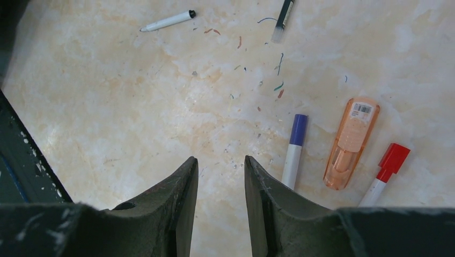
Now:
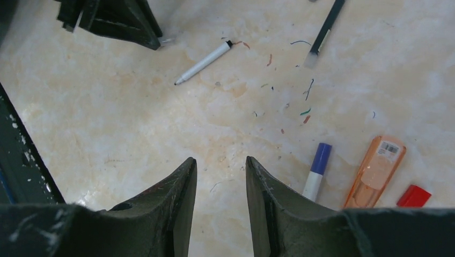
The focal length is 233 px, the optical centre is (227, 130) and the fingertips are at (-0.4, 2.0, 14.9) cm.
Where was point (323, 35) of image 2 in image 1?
[287, 8]
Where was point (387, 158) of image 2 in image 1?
[361, 119]
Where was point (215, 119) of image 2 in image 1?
[196, 107]
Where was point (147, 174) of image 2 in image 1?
[141, 168]
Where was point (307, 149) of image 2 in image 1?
[284, 123]
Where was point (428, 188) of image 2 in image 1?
[408, 144]
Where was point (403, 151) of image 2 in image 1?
[376, 110]
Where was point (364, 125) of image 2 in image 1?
[337, 90]
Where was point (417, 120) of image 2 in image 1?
[390, 77]
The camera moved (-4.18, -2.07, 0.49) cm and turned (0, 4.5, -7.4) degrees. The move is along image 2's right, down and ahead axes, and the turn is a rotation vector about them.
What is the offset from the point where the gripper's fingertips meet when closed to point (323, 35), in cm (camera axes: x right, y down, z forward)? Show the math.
In image 1: (287, 8)
Lens distortion: small
Corrected for the turn = (287, 8) rotated by (0, -4.5, 7.4) degrees = (283, 18)
Shift in x = 283 − 323 = -40 px
Pixels from centre = 283 − 227 = 56 px
Depth = (focal length × move right − pixels from centre × move ahead) / shift = (233 × (-4.18) − 56 × 0.49) / (-40) = (-973.94 − 27.44) / (-40) = -1001.38 / (-40) = 25.0 cm
Right of the camera = (x − centre x) × depth / focal length = (323 − 227) × 25.0 / 233 = 10.3 cm
Down from the camera = (y − centre y) × depth / focal length = (35 − 130) × 25.0 / 233 = -10.2 cm
Offset = (right, down, depth) − fingertips = (10.3, -10.2, 25.0) − (-0.4, 2.0, 14.9) = (10.7, -12.2, 10.1) cm
Would the fingertips close on that exact spot? no
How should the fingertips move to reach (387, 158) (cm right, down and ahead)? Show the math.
In image 1: (361, 119)
Lens distortion: small
Corrected for the turn = (361, 119) rotated by (0, -4.5, 7.4) degrees = (338, 135)
Shift in x = 338 − 387 = -49 px
Pixels from centre = 338 − 227 = 111 px
Depth = (focal length × move right − pixels from centre × move ahead) / shift = (233 × (-4.18) − 111 × 0.49) / (-49) = (-973.94 − 54.39) / (-49) = -1028.33 / (-49) = 21.0 cm
Right of the camera ≈ 14.6 cm
Down from the camera ≈ 2.6 cm
Offset = (right, down, depth) − fingertips = (14.6, 2.6, 21.0) − (-0.4, 2.0, 14.9) = (15.0, 0.6, 6.1) cm
Would the fingertips close on that exact spot? no
